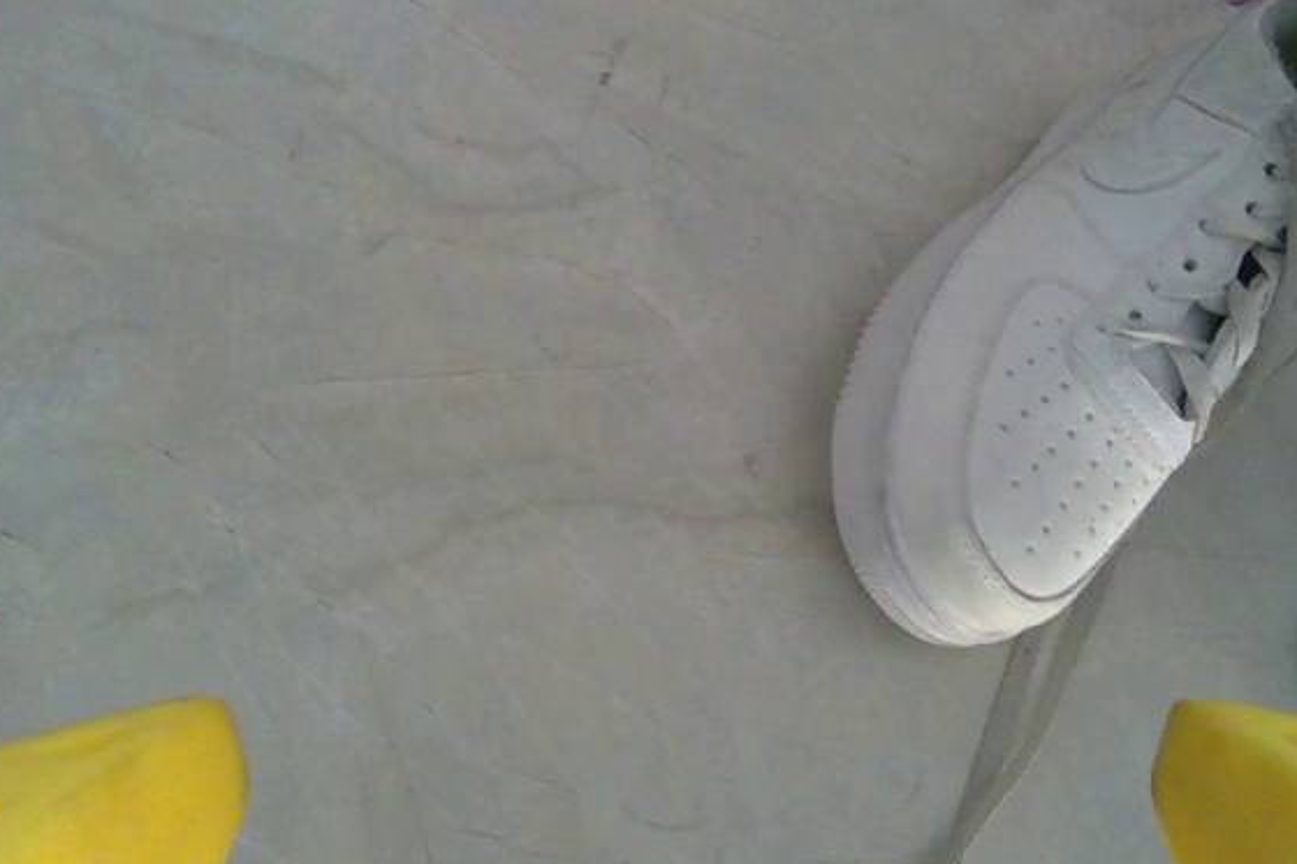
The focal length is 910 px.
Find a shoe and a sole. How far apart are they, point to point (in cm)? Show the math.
Shoe: at (1048, 362), depth ≈ 26.7 cm
Sole: at (874, 381), depth ≈ 28.5 cm
Gap across the image ≈ 4.8 cm
Depth gap = 28.5 - 26.7 = 1.8 cm
Distance = √(gap across the image² + depth gap²) = √(4.8² + 1.8²) = 5.1 cm
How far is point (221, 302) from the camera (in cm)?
26.9
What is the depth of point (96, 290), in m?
0.259
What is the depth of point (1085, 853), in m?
0.283
